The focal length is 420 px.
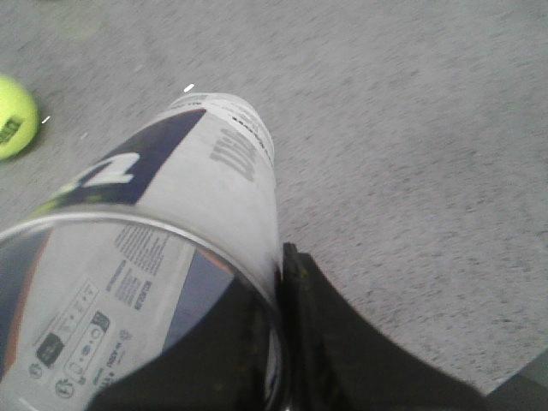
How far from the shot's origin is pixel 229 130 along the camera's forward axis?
0.16 metres

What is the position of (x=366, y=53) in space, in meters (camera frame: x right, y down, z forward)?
(0.089, -0.128, 0.407)

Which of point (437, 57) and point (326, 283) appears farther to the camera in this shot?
point (437, 57)

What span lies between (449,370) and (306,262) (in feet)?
0.80

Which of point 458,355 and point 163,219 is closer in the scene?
point 163,219

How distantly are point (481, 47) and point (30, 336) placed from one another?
43.7 cm

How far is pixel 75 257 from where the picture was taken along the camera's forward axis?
14.6 centimetres

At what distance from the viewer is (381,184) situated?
0.35m

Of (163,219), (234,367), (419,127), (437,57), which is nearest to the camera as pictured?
(234,367)

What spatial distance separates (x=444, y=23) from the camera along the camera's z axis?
0.42m

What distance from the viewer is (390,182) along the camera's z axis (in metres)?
0.35

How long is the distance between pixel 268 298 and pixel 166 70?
33.8 centimetres

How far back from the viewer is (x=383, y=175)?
356 mm

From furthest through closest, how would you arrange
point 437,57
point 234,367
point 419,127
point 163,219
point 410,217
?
point 437,57, point 419,127, point 410,217, point 163,219, point 234,367

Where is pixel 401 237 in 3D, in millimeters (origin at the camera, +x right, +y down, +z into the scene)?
(101, 41, 335)

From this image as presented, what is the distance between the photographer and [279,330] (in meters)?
0.10

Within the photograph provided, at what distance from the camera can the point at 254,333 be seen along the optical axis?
0.256 ft

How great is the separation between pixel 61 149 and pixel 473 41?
395 millimetres

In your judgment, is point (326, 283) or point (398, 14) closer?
point (326, 283)

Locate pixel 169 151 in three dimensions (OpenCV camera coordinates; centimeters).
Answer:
(-3.1, -1.0, 12.3)

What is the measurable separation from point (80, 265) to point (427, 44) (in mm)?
381

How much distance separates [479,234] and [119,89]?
0.33 m

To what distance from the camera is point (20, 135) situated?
0.33 meters
